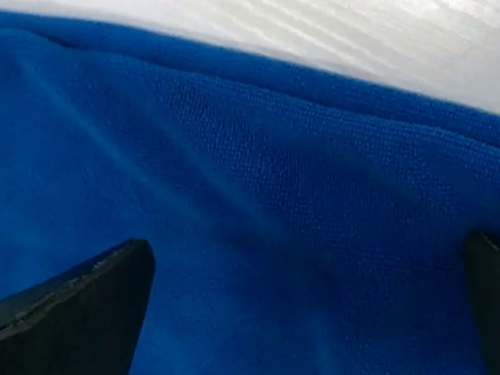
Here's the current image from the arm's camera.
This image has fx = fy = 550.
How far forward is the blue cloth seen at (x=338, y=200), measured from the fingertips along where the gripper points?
11 millimetres
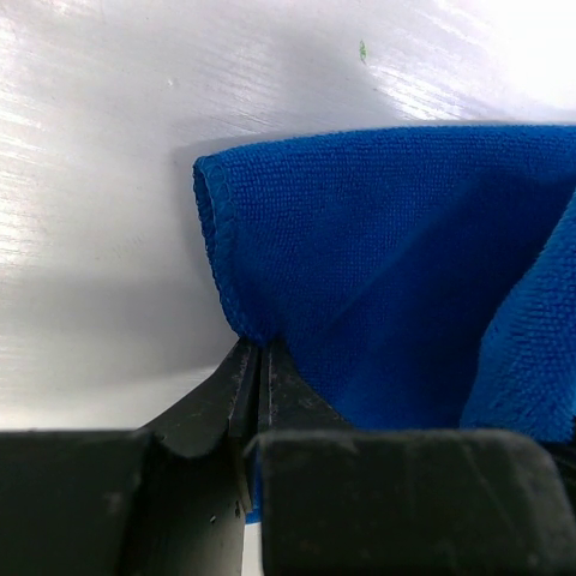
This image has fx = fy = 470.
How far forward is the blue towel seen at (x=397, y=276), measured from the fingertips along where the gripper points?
10 millimetres
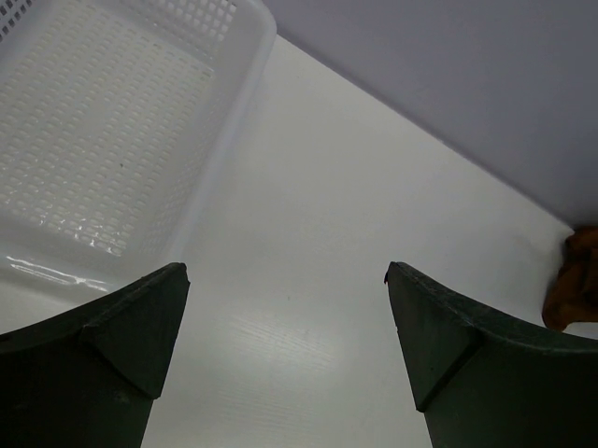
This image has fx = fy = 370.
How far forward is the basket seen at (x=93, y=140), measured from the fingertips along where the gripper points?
240 millimetres
